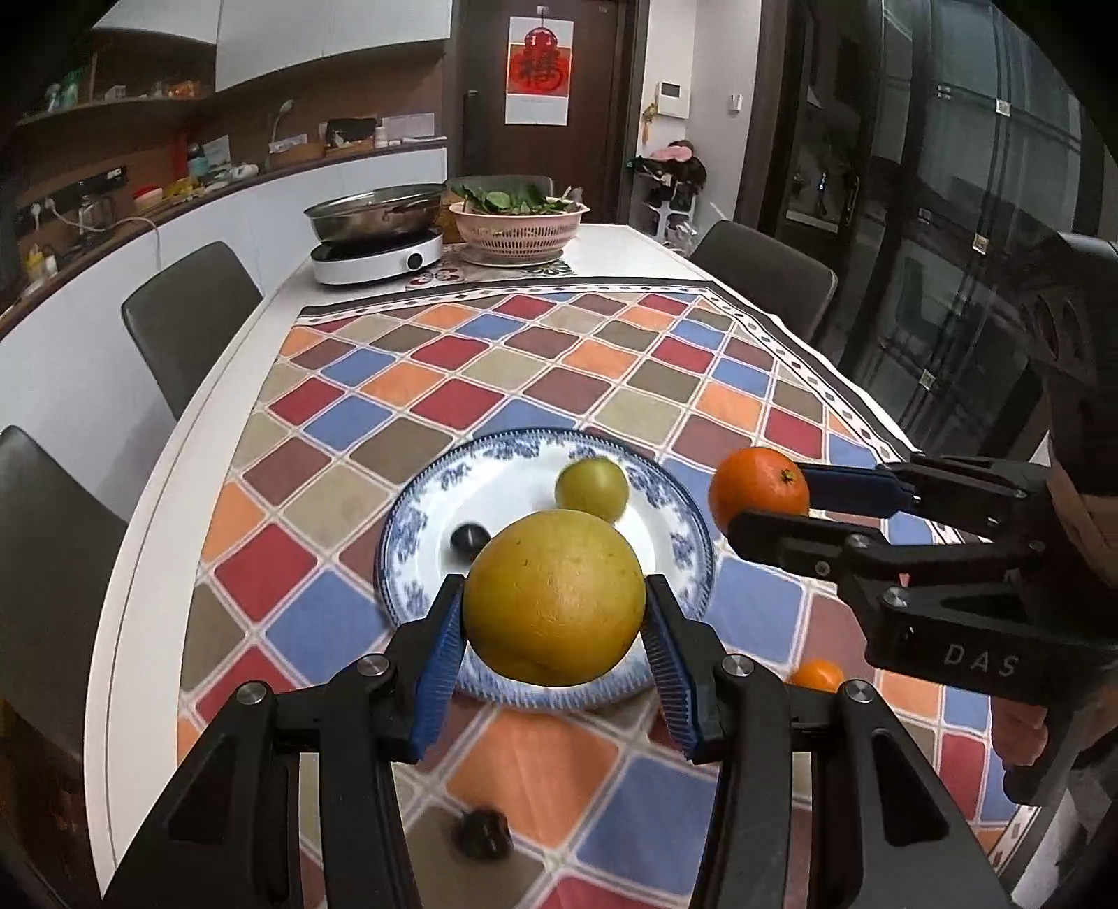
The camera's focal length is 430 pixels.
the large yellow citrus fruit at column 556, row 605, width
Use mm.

47 mm

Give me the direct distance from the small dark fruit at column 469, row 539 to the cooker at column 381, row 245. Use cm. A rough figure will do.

59 cm

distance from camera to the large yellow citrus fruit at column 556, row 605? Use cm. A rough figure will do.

10 cm

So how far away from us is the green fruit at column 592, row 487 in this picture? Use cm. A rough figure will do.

26 cm

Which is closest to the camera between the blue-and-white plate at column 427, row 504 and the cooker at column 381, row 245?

the blue-and-white plate

